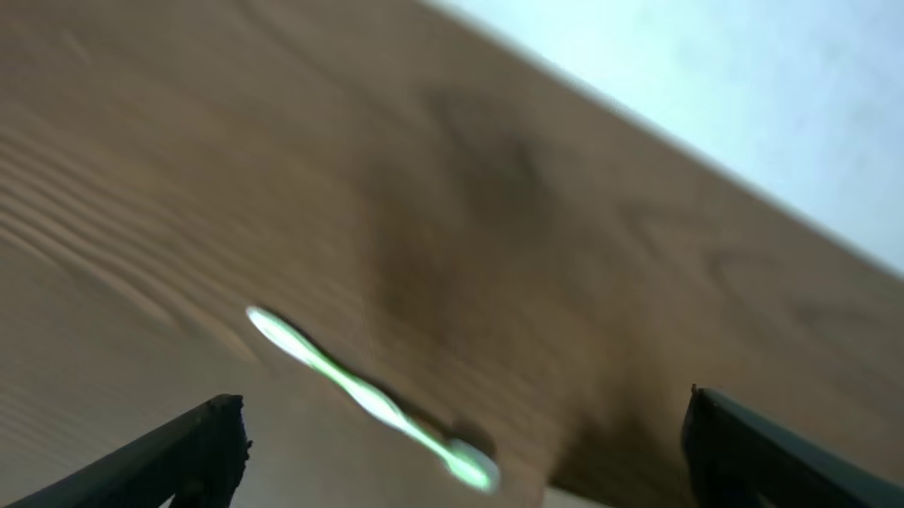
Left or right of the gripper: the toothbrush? right
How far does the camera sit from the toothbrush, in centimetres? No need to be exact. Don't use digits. twenty-nine centimetres
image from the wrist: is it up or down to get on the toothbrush down
